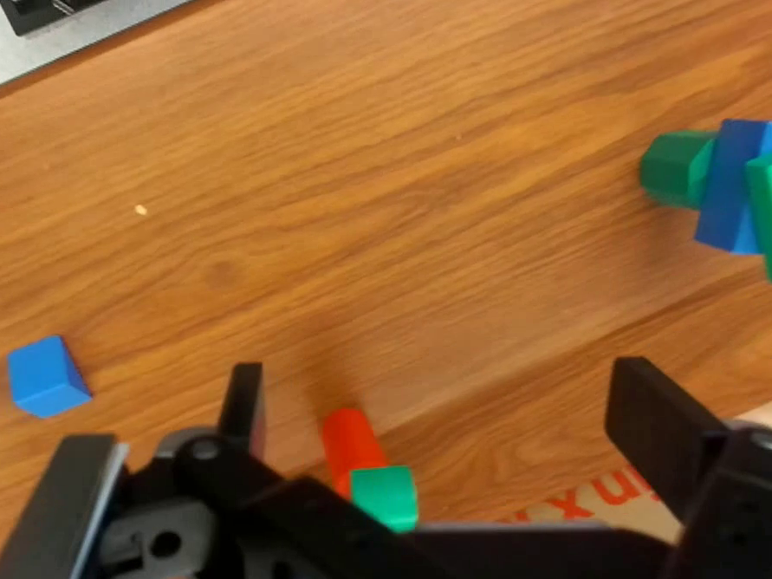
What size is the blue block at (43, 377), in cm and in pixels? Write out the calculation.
True size ≈ 3.8 cm
Edges: (30, 344), (58, 413)
Apparent size = sqrt((58 - 30)^2 + (413 - 344)^2) = 74 px
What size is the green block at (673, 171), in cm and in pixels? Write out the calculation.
True size ≈ 3.7 cm
Edges: (667, 204), (682, 131)
Apparent size = sqrt((682 - 667)^2 + (204 - 131)^2) = 75 px
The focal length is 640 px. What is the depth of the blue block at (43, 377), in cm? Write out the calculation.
Depth = focal length * true size / apparent size = 640 * 3.8 / 74 = 32.9 cm
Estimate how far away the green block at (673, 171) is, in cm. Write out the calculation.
Depth = focal length * true size / apparent size = 640 * 3.7 / 75 = 31.6 cm
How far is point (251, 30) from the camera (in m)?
0.300
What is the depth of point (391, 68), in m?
0.314
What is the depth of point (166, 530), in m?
0.112
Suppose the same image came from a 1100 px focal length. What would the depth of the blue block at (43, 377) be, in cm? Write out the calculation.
Depth = focal length * true size / apparent size = 1100 * 3.8 / 74 = 56.5 cm
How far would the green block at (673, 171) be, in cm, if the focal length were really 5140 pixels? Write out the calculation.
Depth = focal length * true size / apparent size = 5140 * 3.7 / 75 = 253.6 cm
